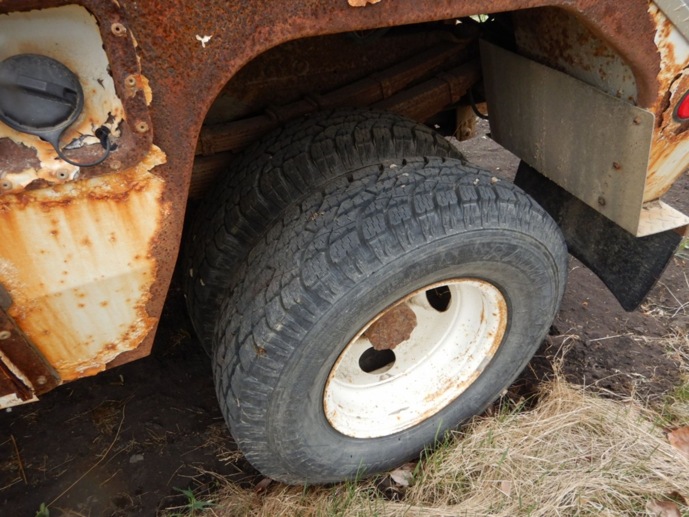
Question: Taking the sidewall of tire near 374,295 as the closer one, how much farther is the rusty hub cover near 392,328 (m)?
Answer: 0.28

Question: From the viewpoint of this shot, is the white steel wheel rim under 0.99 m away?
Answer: no

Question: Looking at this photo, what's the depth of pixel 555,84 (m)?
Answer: 1.49

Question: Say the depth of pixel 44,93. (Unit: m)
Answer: 1.02

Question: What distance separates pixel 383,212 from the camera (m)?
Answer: 1.36

